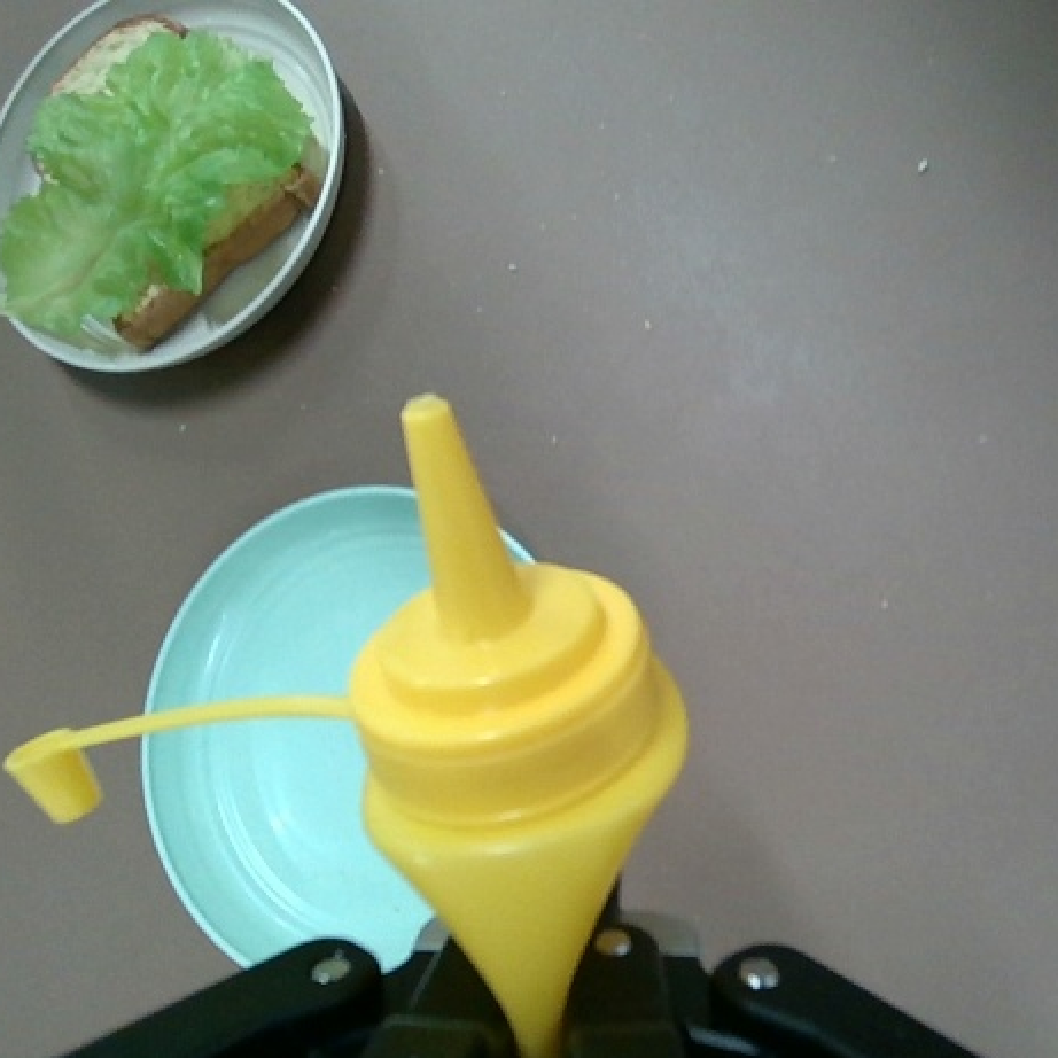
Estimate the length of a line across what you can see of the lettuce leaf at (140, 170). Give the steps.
Actual span ≈ 16.3 cm
Edge pixels: (23, 323), (236, 46)
Span in the image = √((236 - 23)² + (323 - 46)²) = 349 px
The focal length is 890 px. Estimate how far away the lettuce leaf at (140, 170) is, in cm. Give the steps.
Distance from the camera = focal length × actual span / span in the image = 890 × 16.3 / 349 = 41.6 cm
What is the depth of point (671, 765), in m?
0.116
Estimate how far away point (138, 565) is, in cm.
41.6
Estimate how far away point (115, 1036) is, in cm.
9.7
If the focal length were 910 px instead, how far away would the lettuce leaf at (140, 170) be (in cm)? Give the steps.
Distance from the camera = focal length × actual span / span in the image = 910 × 16.3 / 349 = 42.5 cm
